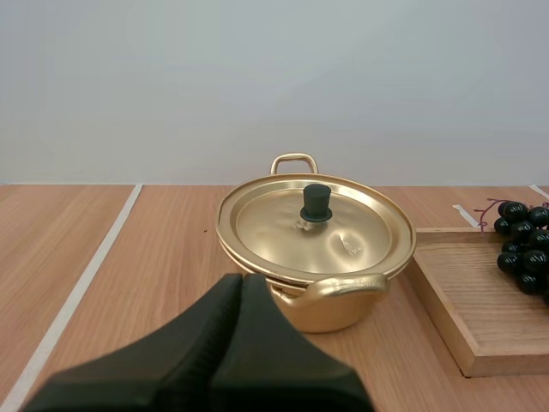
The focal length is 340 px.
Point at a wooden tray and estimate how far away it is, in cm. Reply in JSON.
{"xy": [492, 326], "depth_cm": 27.4}
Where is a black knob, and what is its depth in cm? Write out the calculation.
Position in the image: (315, 210)
Endpoints: (316, 184), (316, 221)
Apparent size = 221 - 184 = 37 px
Actual size ≈ 3.2 cm
Depth = focal length × actual size / apparent size = 340 × 3.2 / 37 = 29.4 cm
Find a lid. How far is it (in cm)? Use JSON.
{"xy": [298, 227], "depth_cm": 27.0}
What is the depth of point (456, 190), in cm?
50.6
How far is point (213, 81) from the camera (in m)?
0.411
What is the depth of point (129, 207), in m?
0.423
